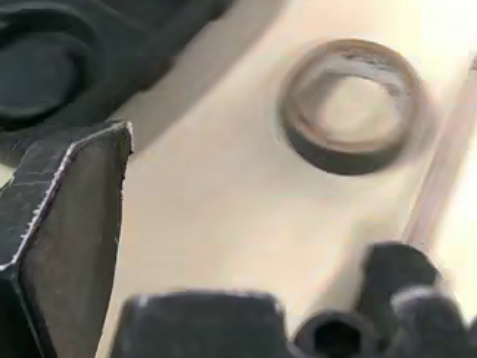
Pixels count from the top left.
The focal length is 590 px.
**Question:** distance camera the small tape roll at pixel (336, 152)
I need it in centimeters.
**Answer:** 20.5

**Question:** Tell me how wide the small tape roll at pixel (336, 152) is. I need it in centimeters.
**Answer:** 4.8

